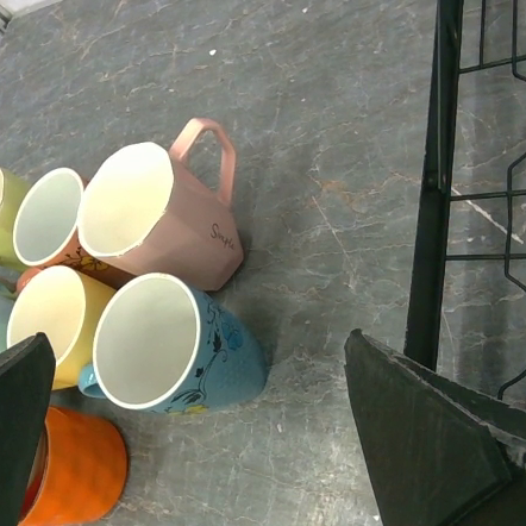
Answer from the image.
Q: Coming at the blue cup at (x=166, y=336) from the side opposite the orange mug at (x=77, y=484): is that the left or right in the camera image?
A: Right
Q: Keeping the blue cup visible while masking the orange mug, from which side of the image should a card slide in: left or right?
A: Left
